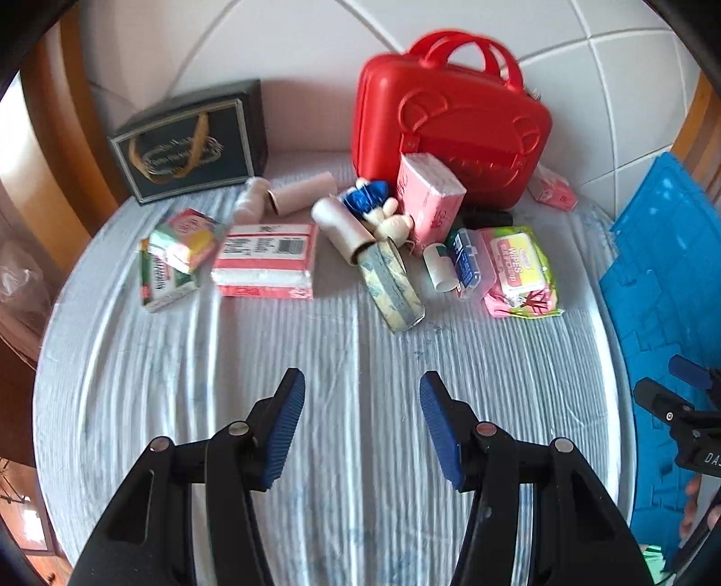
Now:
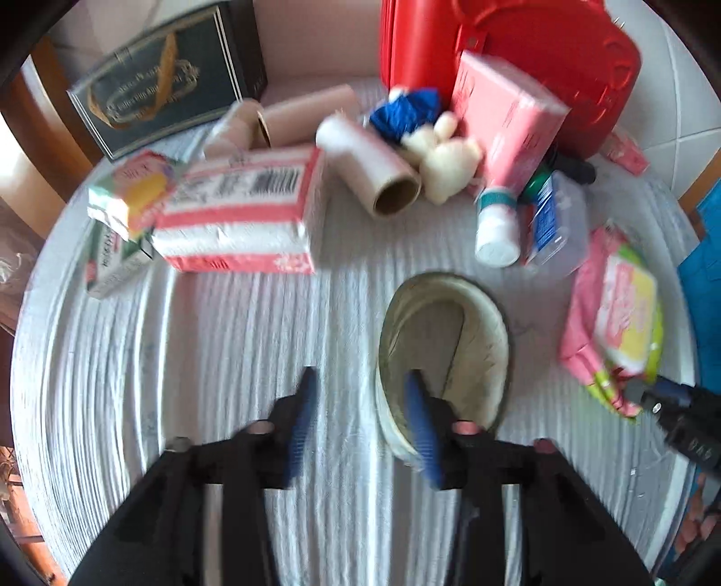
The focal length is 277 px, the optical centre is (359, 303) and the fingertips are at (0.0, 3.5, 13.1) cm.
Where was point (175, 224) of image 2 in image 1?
[229, 266]
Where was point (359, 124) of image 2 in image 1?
[338, 205]
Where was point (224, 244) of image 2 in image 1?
[261, 281]
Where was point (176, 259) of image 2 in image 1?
[225, 287]
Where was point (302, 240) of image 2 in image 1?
[307, 280]
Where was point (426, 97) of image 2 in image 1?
[379, 187]
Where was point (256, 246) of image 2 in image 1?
[280, 283]
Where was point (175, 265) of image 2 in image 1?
[222, 291]
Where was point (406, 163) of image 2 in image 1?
[367, 232]
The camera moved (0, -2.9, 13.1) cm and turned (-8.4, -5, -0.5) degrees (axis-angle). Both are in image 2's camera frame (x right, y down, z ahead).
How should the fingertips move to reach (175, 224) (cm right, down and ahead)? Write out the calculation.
Same point in image 1: (229, 266)
Lens distortion: too large to triangulate
Estimated depth ≈ 14.0 cm
Right of the camera ≈ -11.5 cm
Down from the camera ≈ -4.9 cm
Offset = (right, down, depth) - fingertips = (-11.5, -4.9, 14.0) - (0.0, 3.5, 13.1) = (-11.5, -8.4, 0.9) cm
Would the fingertips close on that exact spot? no
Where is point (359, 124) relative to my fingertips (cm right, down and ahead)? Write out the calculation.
Same point in image 1: (338, 205)
Lens distortion: too large to triangulate
Estimated depth ≈ 18.9 cm
Right of the camera ≈ 0.0 cm
Down from the camera ≈ -14.4 cm
Offset = (right, down, depth) - fingertips = (0.0, -14.4, 18.9) - (0.0, 3.5, 13.1) = (0.0, -17.9, 5.8) cm
Would the fingertips close on that exact spot? no
